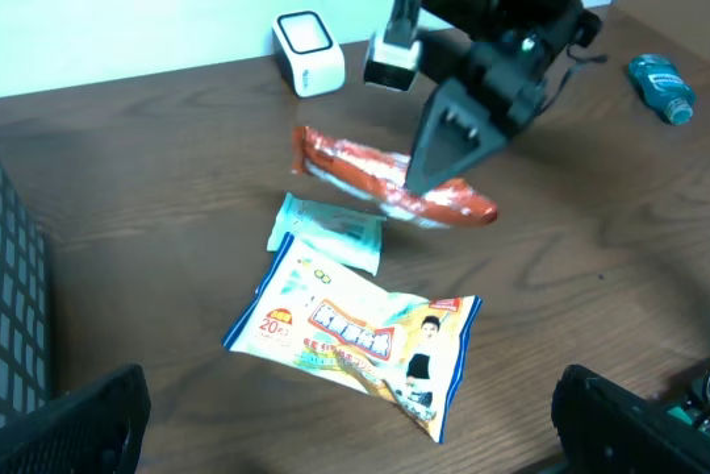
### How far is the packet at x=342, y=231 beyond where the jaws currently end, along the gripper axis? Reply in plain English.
The forward offset of the packet at x=342, y=231 from the gripper's fingertips along the tool axis is 398 mm.

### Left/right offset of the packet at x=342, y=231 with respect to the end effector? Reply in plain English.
For the fingers to line up with the packet at x=342, y=231, the hand should shift 7 mm left.

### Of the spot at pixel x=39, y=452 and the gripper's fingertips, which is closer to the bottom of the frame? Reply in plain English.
The spot at pixel x=39, y=452 is closer to the bottom edge than the gripper's fingertips.

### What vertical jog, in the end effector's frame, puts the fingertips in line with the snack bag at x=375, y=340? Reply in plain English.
The gripper's vertical error to the snack bag at x=375, y=340, expressed in its own frame, is 188 mm down.

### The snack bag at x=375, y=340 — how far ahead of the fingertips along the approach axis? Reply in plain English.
In the gripper's forward direction, the gap from the tips to the snack bag at x=375, y=340 measures 244 mm.

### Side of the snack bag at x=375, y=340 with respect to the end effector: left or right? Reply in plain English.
Aligning the TCP with the snack bag at x=375, y=340 requires a shift to the right.

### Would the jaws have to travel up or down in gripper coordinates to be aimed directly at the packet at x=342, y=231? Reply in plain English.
In the tool frame, pointing straight at the packet at x=342, y=231 requires the gripper to move down.

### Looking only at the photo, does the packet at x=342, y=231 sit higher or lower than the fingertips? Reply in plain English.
The packet at x=342, y=231 is higher in the photo.

